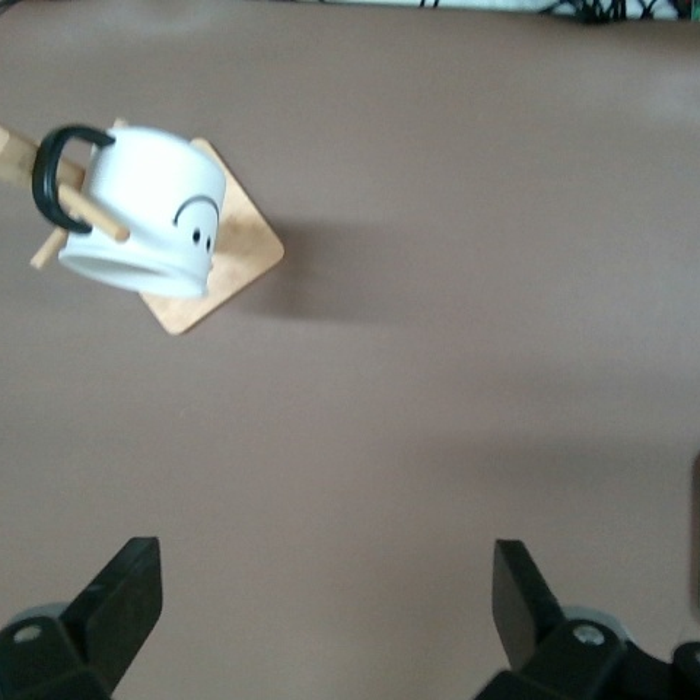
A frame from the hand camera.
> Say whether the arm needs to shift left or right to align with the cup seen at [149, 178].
left
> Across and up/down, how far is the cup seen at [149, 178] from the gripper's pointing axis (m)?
0.12 left, then 0.15 up
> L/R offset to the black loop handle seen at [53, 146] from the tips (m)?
0.16 left
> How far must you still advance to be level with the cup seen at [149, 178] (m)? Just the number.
0.19
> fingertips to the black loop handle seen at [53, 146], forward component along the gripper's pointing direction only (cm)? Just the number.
16
